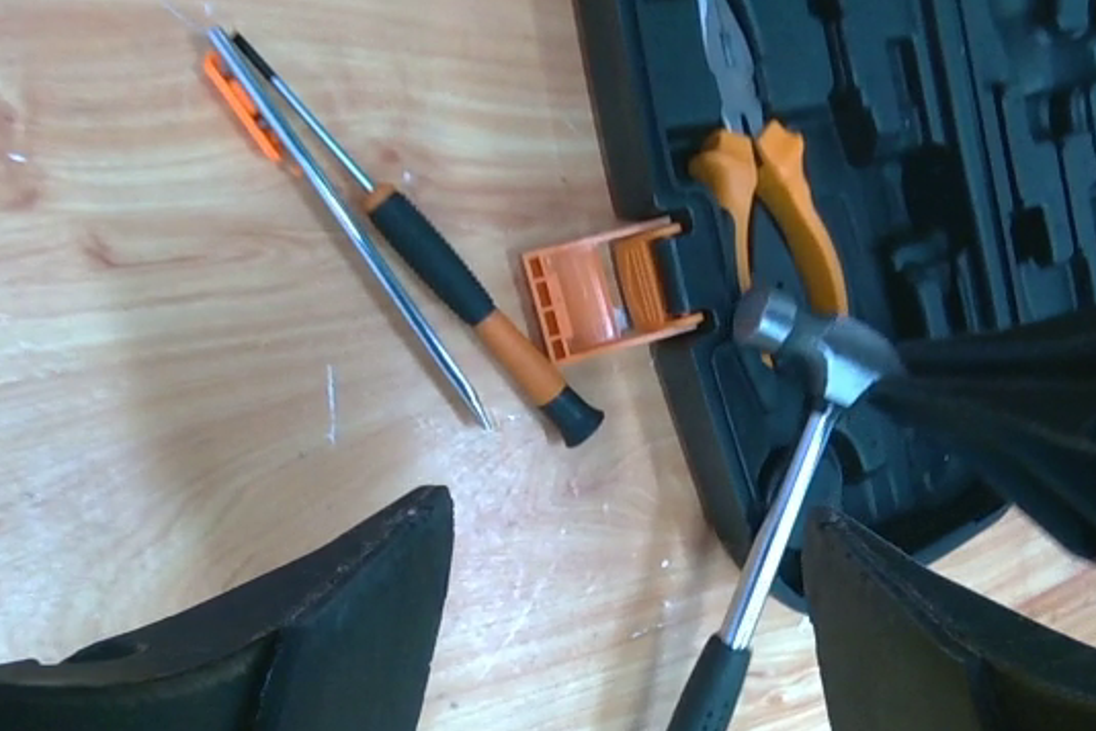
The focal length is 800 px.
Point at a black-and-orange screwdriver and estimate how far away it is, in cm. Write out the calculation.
Location: (416, 240)
Edge pixels: (232, 36), (590, 435)
Apparent size = sqrt((590 - 232)^2 + (435 - 36)^2) = 536 px
True size: about 14.4 cm
Distance = focal length * true size / apparent size = 800 * 14.4 / 536 = 21.5 cm
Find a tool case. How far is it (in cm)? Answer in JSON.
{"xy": [967, 64], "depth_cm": 30.1}
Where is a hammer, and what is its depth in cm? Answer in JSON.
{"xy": [840, 353], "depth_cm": 23.7}
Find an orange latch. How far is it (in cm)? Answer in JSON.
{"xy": [595, 285], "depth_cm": 25.1}
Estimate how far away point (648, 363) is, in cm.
27.0
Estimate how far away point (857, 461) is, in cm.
29.4
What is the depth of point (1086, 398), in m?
0.190
